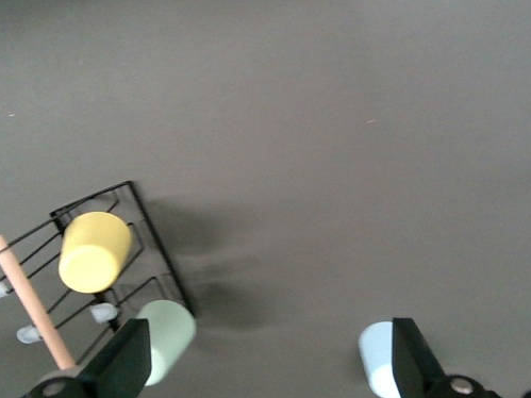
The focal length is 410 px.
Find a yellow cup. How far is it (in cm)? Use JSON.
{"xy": [97, 239], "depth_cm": 44.9}
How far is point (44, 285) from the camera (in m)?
0.62
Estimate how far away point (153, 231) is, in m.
0.58
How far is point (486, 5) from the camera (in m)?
0.47
